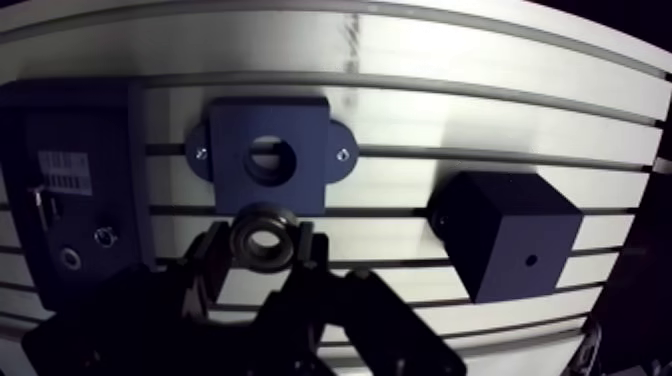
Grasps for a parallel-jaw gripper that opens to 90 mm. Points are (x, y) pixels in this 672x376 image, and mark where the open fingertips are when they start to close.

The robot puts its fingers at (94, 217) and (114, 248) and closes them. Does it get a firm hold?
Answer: Yes

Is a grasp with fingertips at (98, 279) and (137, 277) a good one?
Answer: No

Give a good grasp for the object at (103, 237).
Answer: [[90, 216], [127, 245]]

